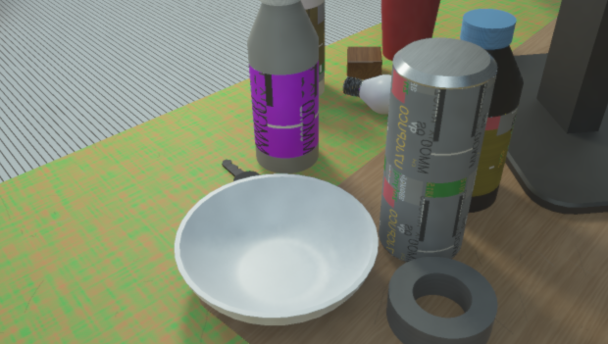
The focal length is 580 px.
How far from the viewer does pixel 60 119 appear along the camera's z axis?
2.23 metres

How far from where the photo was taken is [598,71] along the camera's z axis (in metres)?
0.44

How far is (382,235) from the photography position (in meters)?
0.38

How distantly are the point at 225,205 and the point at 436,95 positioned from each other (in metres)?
0.16

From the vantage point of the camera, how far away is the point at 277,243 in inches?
15.09

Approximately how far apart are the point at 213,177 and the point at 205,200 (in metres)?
0.08

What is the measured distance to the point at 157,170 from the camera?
45.7cm

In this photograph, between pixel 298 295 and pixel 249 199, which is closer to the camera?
pixel 298 295

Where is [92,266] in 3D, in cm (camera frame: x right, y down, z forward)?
(-14.0, 6.2, 37.4)

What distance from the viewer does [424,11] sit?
1.819 ft

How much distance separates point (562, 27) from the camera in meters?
0.46

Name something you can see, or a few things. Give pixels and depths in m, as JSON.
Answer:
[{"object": "can", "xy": [433, 145], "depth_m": 0.312}, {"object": "bulb", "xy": [371, 91], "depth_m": 0.499}, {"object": "bottle", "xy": [283, 76], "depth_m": 0.398}]

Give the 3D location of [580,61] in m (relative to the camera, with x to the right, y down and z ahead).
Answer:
(0.203, -0.082, 0.441)

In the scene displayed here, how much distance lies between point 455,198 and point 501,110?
68 millimetres

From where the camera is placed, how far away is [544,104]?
499mm

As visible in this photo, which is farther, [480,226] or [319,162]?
[319,162]

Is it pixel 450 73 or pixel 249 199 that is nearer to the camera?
pixel 450 73

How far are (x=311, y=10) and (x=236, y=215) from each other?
19.8 cm
